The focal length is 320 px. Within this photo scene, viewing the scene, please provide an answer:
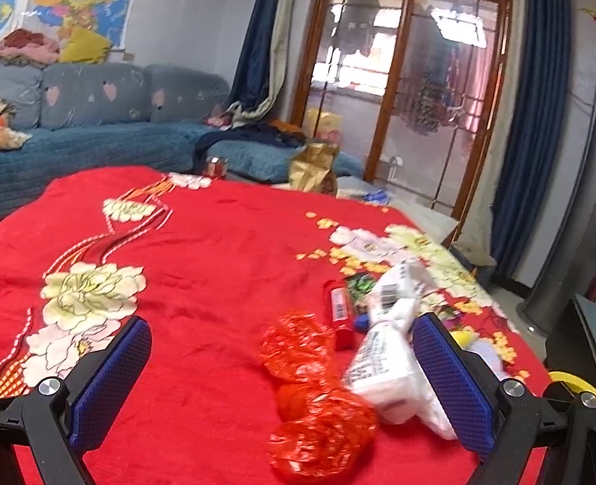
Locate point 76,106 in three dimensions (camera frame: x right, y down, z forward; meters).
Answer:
(-1.582, -0.979, 1.743)

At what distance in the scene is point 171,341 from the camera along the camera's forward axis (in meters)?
0.268

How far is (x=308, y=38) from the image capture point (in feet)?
8.029

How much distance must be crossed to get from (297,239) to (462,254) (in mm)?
1559

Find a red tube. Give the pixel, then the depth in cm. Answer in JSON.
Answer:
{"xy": [340, 314], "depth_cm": 32.5}

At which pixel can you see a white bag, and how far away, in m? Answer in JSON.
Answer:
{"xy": [387, 361], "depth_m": 0.227}

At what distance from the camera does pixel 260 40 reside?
2.366 meters

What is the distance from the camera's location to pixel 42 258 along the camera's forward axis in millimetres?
307

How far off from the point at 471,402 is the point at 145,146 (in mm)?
2110

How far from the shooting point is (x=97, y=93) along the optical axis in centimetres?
185.6

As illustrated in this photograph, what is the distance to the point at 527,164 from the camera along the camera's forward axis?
158.1 centimetres

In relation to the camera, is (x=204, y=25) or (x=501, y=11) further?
(x=204, y=25)

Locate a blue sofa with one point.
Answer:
[70,132]

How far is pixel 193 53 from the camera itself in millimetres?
2741

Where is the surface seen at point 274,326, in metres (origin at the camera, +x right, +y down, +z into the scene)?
(-0.019, 0.071, 0.265)

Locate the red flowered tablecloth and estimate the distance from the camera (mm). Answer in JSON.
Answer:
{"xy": [200, 267], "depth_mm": 386}

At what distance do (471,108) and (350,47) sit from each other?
1.159 meters

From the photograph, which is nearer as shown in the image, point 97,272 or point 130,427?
point 130,427

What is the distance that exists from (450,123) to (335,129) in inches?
39.92

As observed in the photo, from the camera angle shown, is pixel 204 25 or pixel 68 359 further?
pixel 204 25

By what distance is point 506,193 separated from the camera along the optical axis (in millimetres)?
1710
